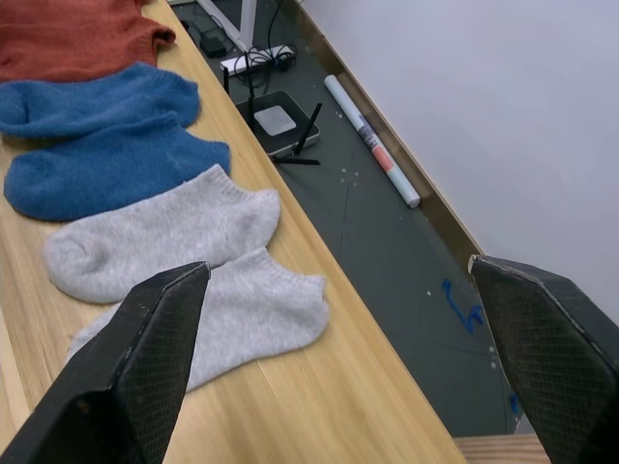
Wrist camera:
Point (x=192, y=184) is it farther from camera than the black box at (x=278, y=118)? no
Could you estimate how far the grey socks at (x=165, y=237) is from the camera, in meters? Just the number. 0.316
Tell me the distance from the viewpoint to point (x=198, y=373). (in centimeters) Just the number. 27.5
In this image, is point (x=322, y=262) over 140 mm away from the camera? yes
